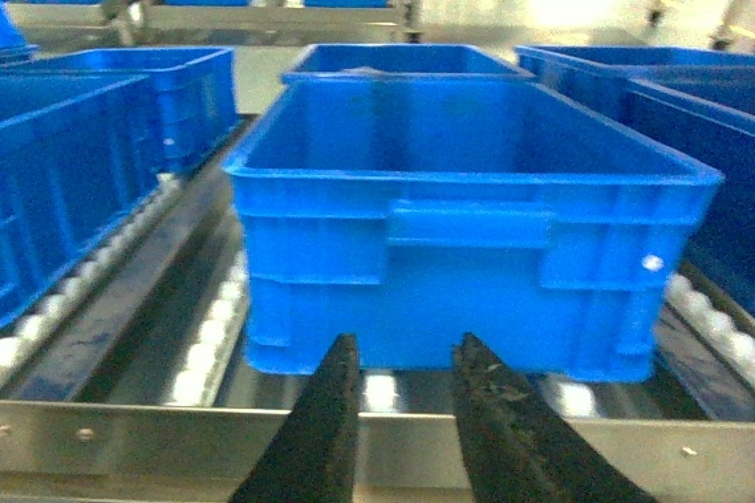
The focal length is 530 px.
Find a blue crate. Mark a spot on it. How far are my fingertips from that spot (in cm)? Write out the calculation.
Where the fingertips would meet: at (386, 376), depth ≈ 10.1 cm
Blue crate: at (417, 214), depth ≈ 32.7 cm
Forward = object depth - fingertip depth = 32.7 - 10.1 = 22.6 cm
Right of the fingertips ≈ 3.9 cm
Down from the fingertips ≈ -4.9 cm
Straight-line distance = √(forward² + right² + down²) = √(22.6² + 3.9² + (-4.9)²) = 23.5 cm
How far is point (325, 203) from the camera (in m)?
0.338
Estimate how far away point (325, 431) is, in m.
0.074
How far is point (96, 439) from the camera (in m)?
0.371
